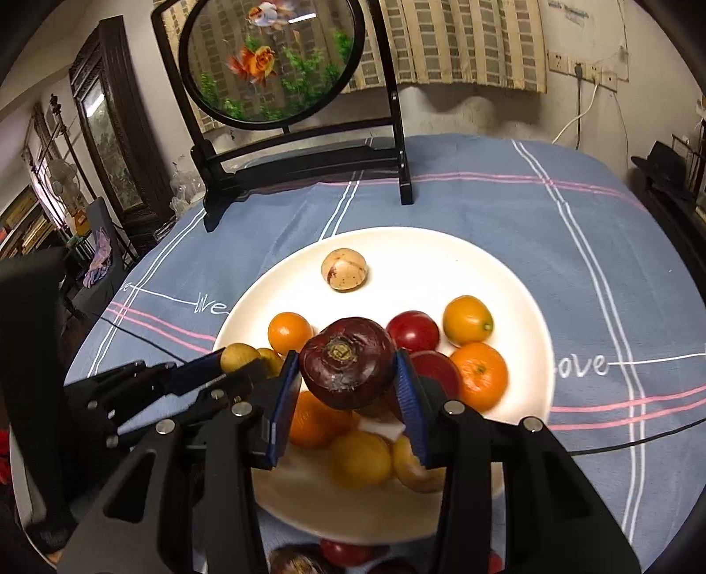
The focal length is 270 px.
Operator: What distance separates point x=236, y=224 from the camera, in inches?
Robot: approximately 16.0 inches
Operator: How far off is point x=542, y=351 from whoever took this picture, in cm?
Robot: approximately 14.4 centimeters
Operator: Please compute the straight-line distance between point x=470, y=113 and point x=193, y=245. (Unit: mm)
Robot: approximately 961 millimeters
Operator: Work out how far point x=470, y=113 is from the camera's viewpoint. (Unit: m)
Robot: approximately 0.758 meters
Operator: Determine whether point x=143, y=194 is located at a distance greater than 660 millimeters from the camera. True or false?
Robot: true
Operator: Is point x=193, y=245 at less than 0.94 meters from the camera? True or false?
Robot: true
